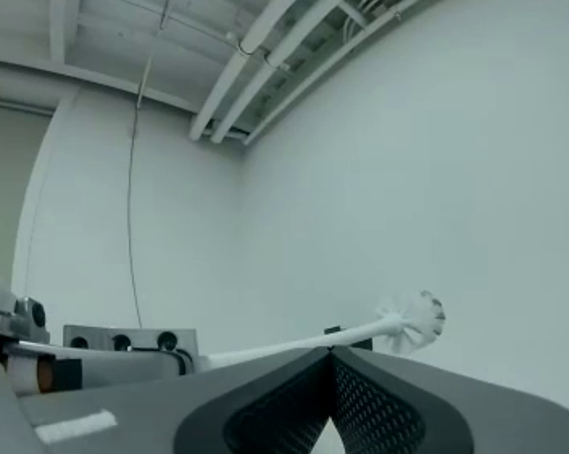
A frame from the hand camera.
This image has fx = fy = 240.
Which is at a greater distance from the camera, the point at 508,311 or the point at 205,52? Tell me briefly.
Looks like the point at 205,52.

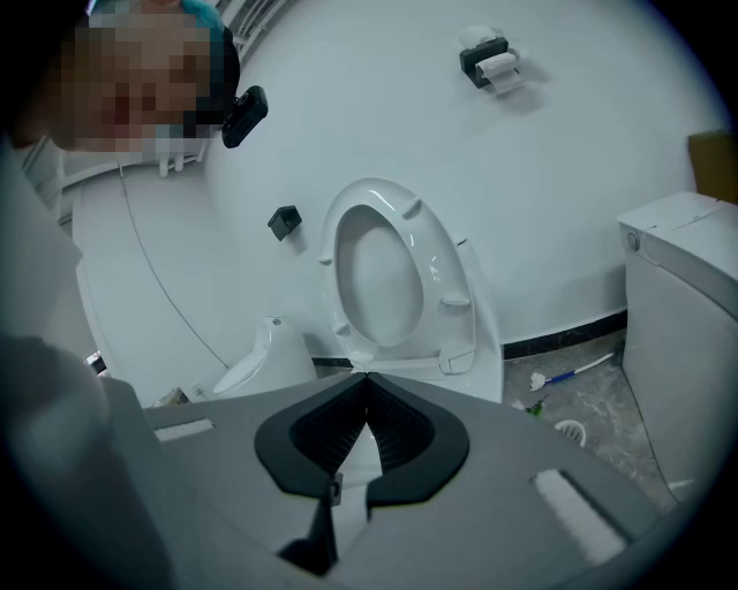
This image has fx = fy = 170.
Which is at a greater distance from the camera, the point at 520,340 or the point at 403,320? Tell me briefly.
Looks like the point at 520,340.

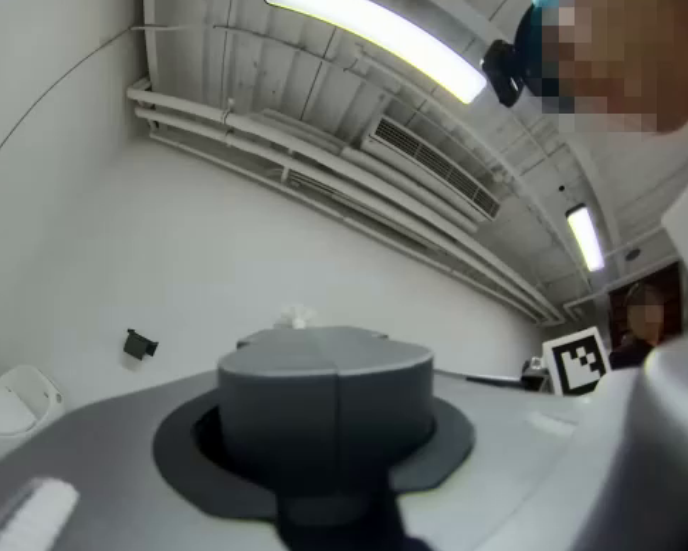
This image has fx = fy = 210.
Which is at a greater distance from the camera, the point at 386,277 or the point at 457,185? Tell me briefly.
Looks like the point at 386,277.

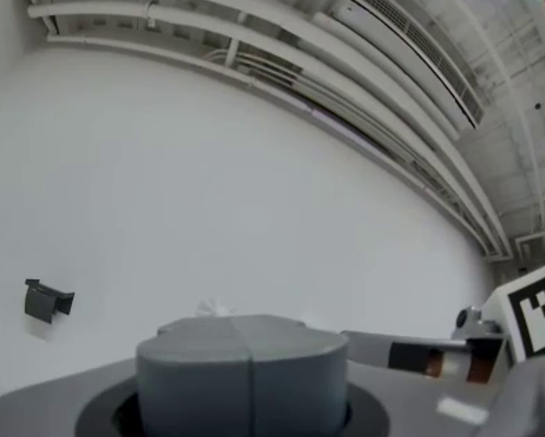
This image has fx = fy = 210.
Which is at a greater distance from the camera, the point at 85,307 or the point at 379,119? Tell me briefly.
Looks like the point at 379,119.

